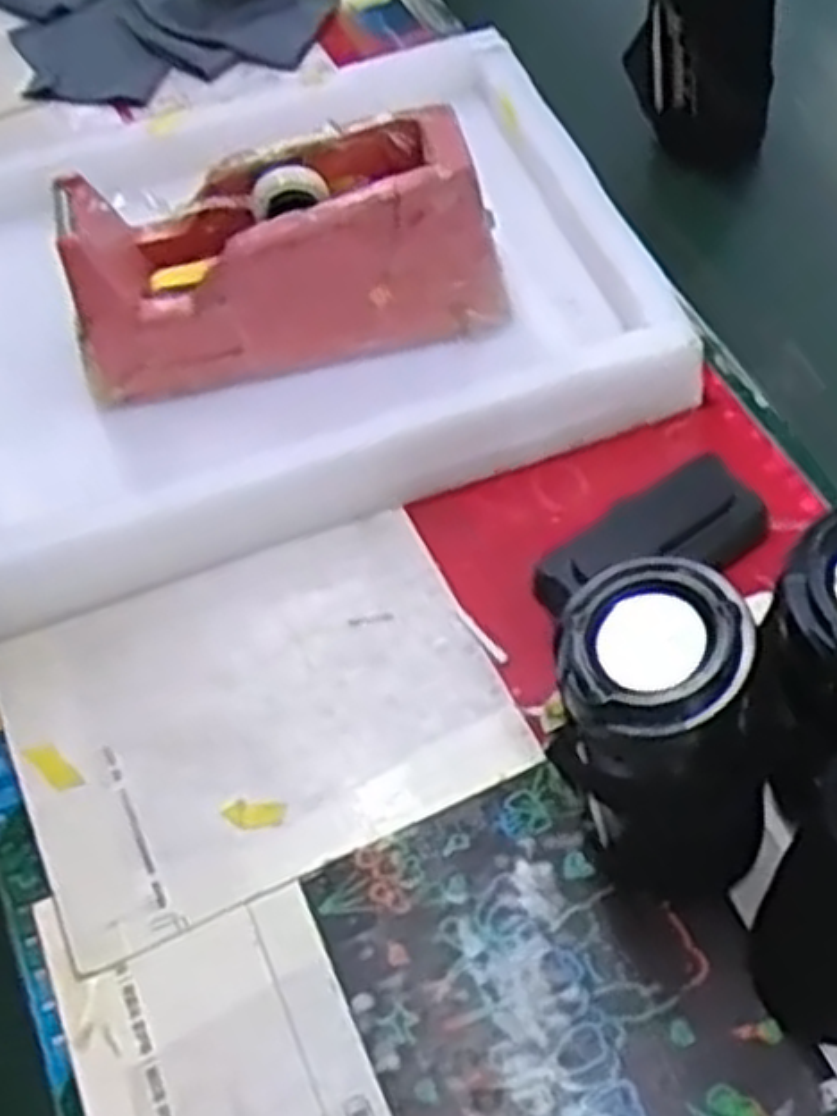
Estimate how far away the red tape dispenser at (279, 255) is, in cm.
61.9
